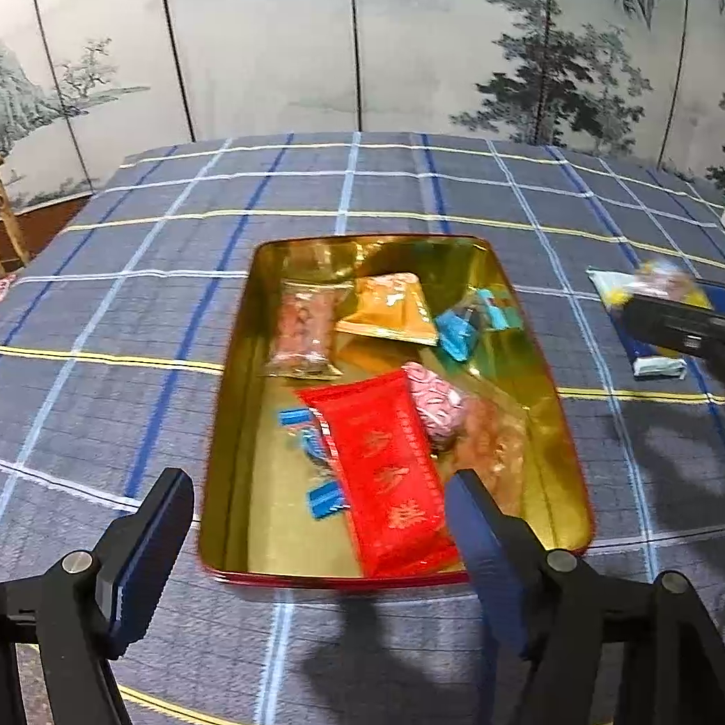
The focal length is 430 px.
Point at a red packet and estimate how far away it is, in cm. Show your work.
Location: (385, 476)
Edge pixels: (341, 490), (435, 461)
Apparent size = √((435 − 341)² + (490 − 461)²) = 98 px
Physical size ≈ 4.9 cm
Distance from the camera = focal length × physical size / apparent size = 430 × 4.9 / 98 = 21.5 cm
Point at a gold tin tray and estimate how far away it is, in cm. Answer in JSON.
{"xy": [545, 378], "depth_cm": 20.8}
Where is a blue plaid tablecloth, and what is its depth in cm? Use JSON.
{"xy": [113, 322], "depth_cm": 34.1}
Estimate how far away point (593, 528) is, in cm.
14.7
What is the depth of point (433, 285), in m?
0.33
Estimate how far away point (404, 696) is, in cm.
15.2
